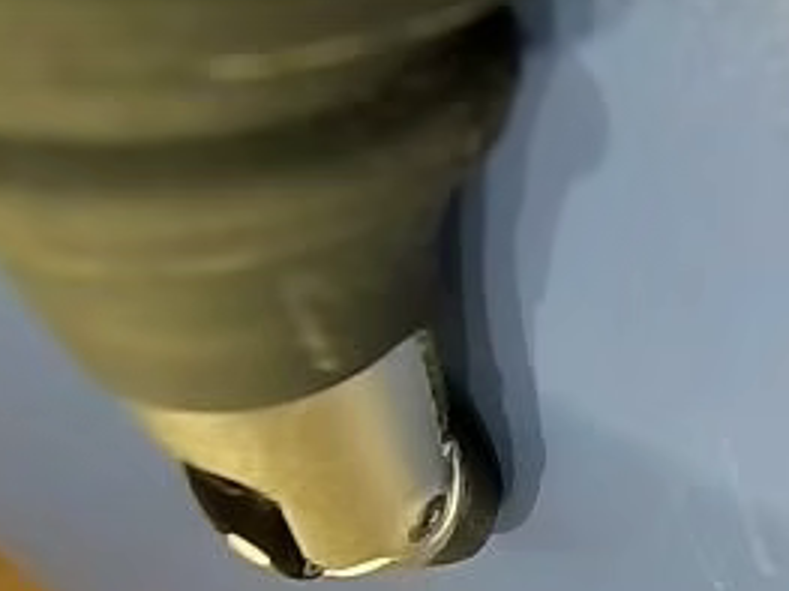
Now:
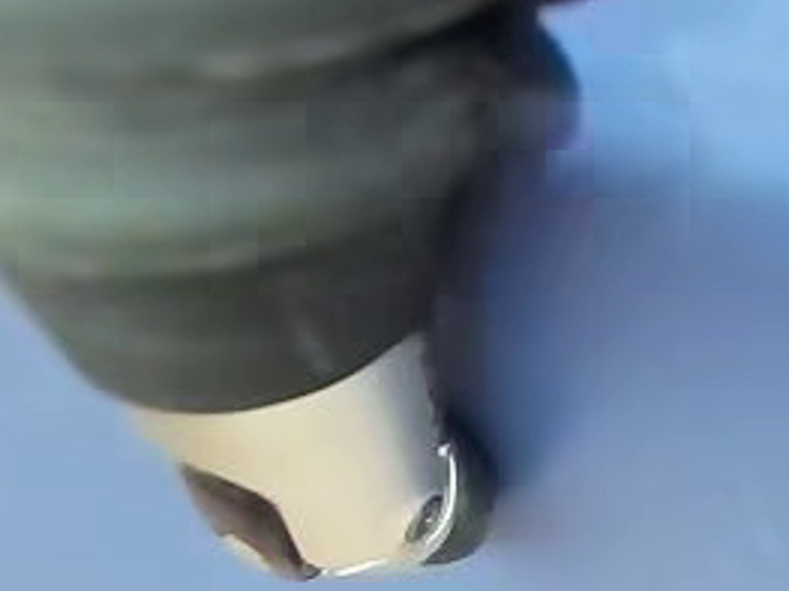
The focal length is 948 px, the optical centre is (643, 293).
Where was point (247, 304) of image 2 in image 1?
on the gripper
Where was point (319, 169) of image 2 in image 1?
moved
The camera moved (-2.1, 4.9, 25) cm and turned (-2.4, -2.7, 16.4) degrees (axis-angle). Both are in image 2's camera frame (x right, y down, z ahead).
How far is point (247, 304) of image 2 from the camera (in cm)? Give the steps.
Match in image 1: it moves with the camera, so can't triangulate
Depth ≈ 8.1 cm
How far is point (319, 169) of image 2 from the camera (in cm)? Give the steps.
Match in image 1: it moved, so can't triangulate
Depth ≈ 7.8 cm
